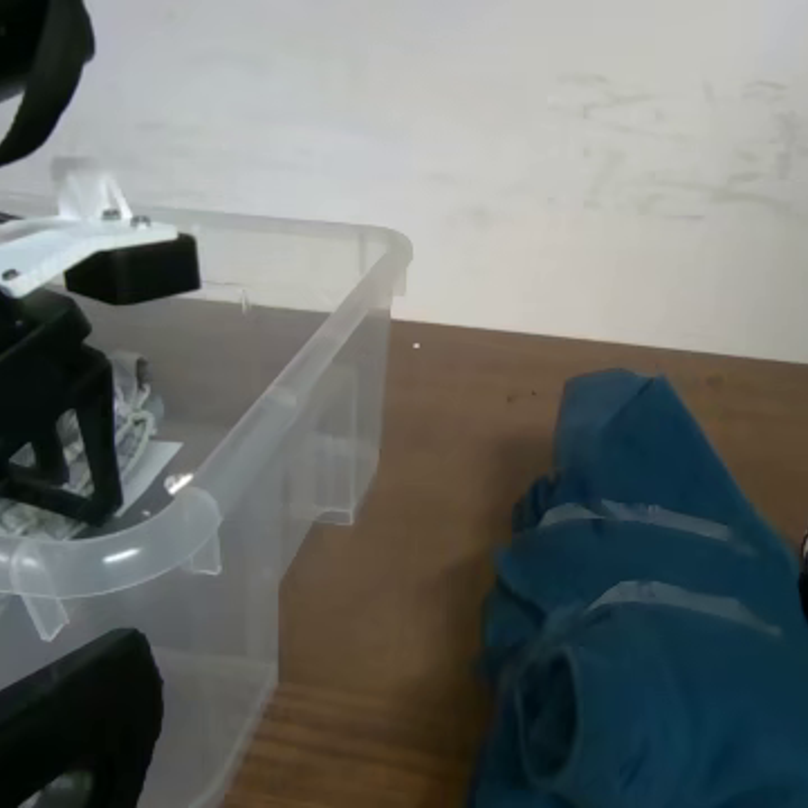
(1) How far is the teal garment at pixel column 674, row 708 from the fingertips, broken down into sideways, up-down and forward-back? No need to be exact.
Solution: Right by 5 cm, down by 9 cm, forward by 7 cm
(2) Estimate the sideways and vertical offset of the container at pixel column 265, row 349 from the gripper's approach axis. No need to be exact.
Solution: Left by 14 cm, down by 8 cm
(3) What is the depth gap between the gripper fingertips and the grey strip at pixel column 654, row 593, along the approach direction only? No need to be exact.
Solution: ~13 cm
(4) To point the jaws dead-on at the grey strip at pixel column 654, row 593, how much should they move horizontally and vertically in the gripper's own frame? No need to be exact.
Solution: Right by 5 cm, down by 10 cm
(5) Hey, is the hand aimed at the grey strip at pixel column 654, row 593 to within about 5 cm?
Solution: Nope
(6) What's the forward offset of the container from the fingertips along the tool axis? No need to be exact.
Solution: ~33 cm
